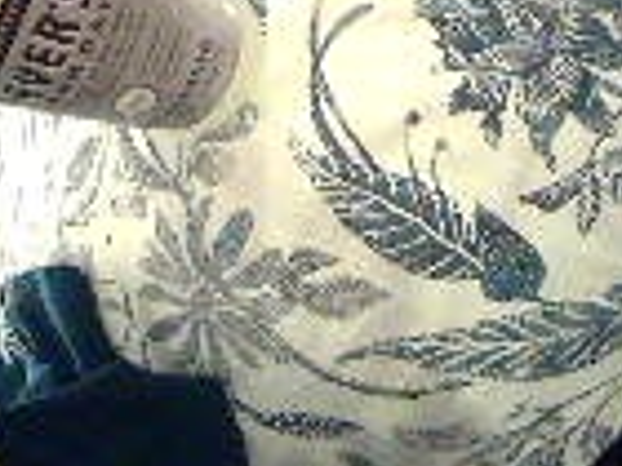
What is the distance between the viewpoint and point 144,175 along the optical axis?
18.5cm

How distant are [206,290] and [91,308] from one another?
0.351 feet

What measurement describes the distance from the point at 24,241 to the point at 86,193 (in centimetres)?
14.0

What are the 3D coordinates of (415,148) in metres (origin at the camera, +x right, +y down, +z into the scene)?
(0.038, -0.027, 0.123)

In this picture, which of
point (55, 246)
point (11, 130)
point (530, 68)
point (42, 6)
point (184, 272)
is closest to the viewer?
point (42, 6)

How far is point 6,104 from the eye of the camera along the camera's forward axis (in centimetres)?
7.5

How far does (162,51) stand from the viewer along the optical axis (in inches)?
3.48

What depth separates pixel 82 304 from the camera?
0.215 meters

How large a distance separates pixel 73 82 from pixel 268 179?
0.298ft

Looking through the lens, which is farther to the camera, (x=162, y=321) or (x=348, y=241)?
(x=162, y=321)

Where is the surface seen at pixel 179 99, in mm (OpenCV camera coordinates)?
(-48, -45, 112)

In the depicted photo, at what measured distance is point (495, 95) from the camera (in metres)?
0.107

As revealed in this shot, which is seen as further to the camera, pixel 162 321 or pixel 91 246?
pixel 91 246

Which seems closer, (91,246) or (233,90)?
(233,90)

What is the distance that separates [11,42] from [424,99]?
0.433 ft

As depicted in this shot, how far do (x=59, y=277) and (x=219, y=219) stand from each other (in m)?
0.138

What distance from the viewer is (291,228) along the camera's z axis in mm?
150

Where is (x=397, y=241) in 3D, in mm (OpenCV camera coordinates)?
(31, 5, 133)

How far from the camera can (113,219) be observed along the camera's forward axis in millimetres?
204

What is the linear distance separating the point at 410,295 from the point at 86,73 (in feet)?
0.432

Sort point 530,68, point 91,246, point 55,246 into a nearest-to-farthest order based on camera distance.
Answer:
point 530,68, point 91,246, point 55,246

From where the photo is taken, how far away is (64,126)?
0.227 meters

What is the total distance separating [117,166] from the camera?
0.196 meters
